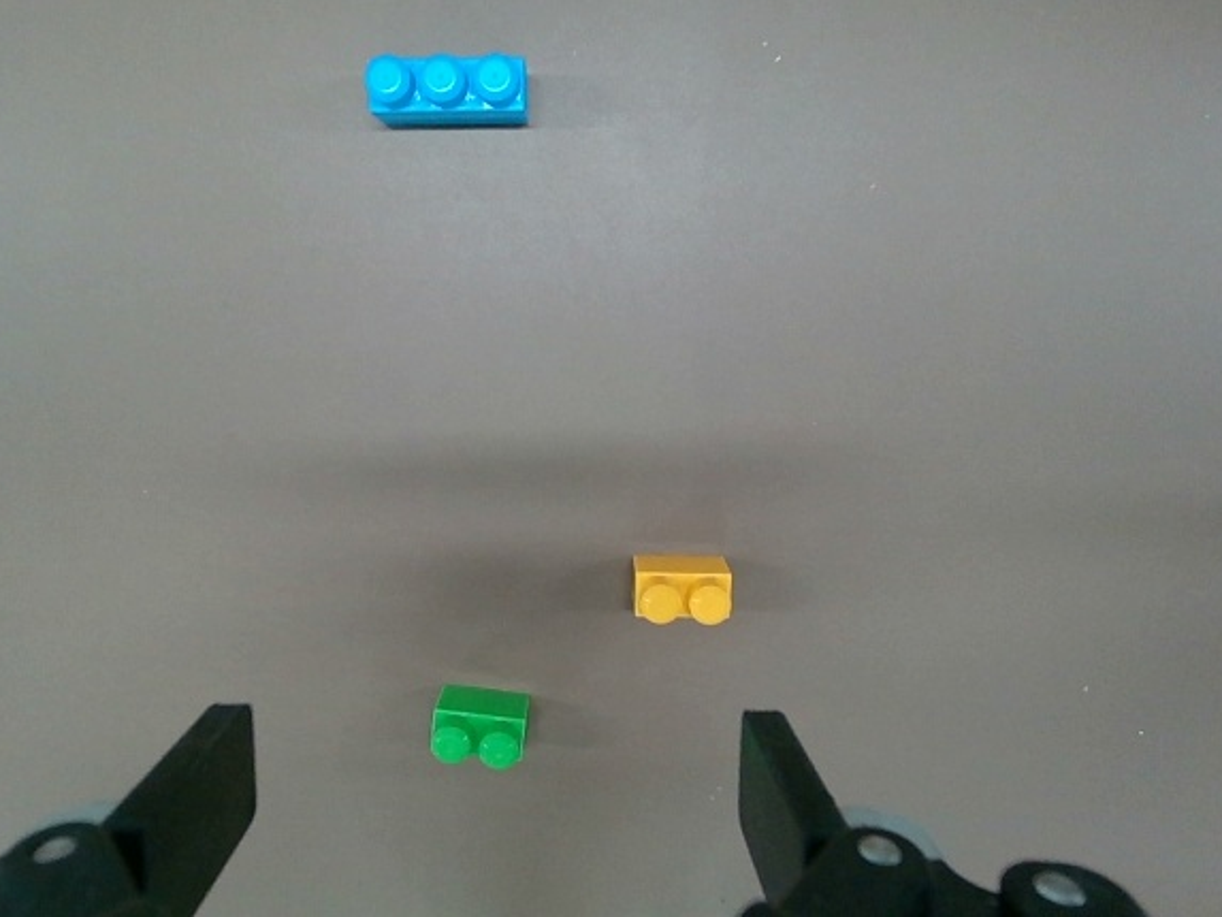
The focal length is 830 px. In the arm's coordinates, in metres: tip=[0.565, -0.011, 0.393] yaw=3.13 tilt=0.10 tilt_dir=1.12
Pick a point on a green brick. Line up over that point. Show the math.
Green brick: at (476, 719)
Spot straight below the gripper: (561, 401)
Error right in the picture ≈ -0.061 m
Error up in the picture ≈ -0.209 m
Picture right, in the arm's axes = (cos(yaw), sin(yaw)) = (cos(3.13), sin(3.13)) = (-1.000, 0.012)
Picture up, in the arm's axes = (-sin(yaw), cos(yaw)) = (-0.012, -1.000)
Move = error right · picture right + error up · picture up = -0.061 · (-1.000, 0.012) + (-0.209) · (-0.012, -1.000) = (0.064, 0.208) m
Target = tip + move = (0.565, -0.011) + (0.064, 0.208) = (0.629, 0.197) m
Distance to move = √(0.064² + 0.208²) = 0.218 m
Lined up to begin with (within 0.02 m)? 0.218 ≥ 0.02, so no
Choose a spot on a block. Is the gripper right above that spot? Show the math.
Block: at (444, 90)
Spot straight below the gripper: (561, 401)
Error right in the picture ≈ -0.064 m
Error up in the picture ≈ 0.193 m
Picture right, in the arm's axes = (cos(yaw), sin(yaw)) = (cos(3.13), sin(3.13)) = (-1.000, 0.012)
Picture up, in the arm's axes = (-sin(yaw), cos(yaw)) = (-0.012, -1.000)
Move = error right · picture right + error up · picture up = -0.064 · (-1.000, 0.012) + 0.193 · (-0.012, -1.000) = (0.062, -0.194) m
Target = tip + move = (0.565, -0.011) + (0.062, -0.194) = (0.627, -0.205) m
Distance to move = √(0.062² + (-0.194)²) = 0.204 m
Lined up (within 0.02 m)? 0.204 ≥ 0.02, so no
